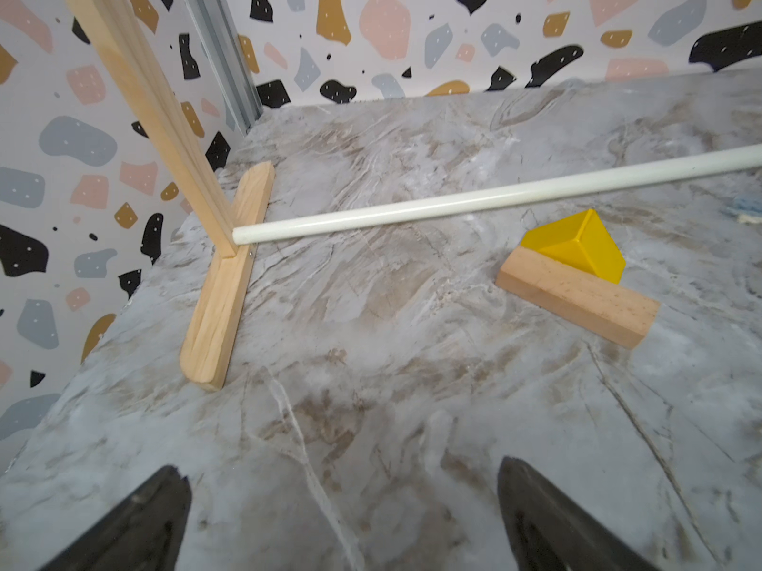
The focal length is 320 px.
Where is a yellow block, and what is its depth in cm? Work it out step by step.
Location: (576, 241)
Opposite edges: (569, 265), (591, 209)
Apparent size = √((591 - 569)² + (265 - 209)²) = 60 px
Actual size ≈ 3.4 cm
Distance from the camera = focal length · actual size / apparent size = 320 · 3.4 / 60 = 18.1 cm
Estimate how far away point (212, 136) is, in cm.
41.6
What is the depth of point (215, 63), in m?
0.394
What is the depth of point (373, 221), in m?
0.247
